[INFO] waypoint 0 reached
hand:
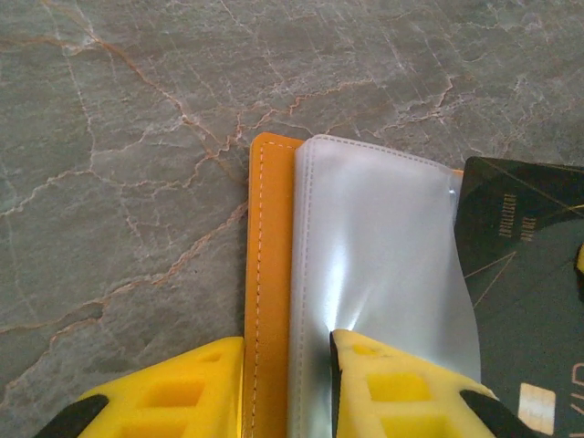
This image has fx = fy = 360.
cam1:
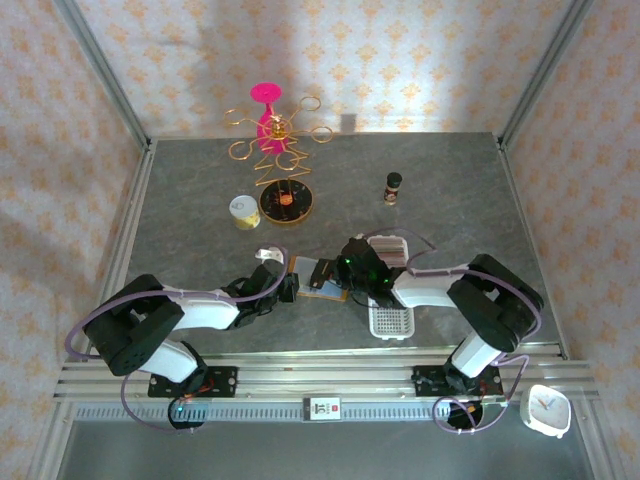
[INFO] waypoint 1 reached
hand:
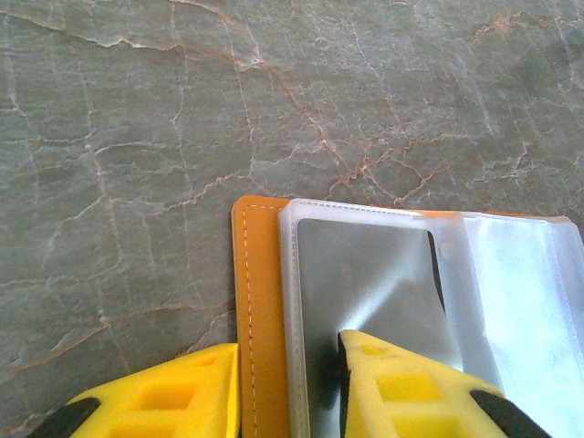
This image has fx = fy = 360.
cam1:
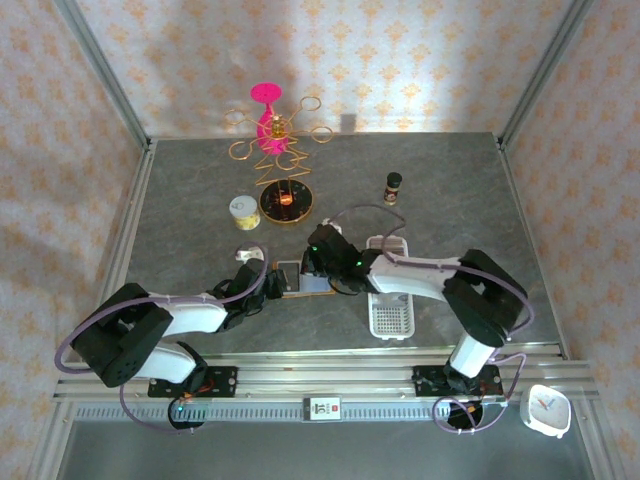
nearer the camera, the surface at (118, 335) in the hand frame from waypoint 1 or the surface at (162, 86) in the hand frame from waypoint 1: the surface at (118, 335) in the hand frame from waypoint 1
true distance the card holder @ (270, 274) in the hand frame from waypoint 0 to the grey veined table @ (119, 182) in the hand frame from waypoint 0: 49 mm
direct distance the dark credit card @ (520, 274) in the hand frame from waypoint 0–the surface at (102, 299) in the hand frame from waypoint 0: 119 mm
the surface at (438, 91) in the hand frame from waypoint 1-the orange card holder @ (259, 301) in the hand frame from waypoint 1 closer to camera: the orange card holder @ (259, 301) in the hand frame from waypoint 1
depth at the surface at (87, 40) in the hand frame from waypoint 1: 100 mm
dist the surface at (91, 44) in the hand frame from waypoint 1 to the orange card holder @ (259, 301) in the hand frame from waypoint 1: 86 mm
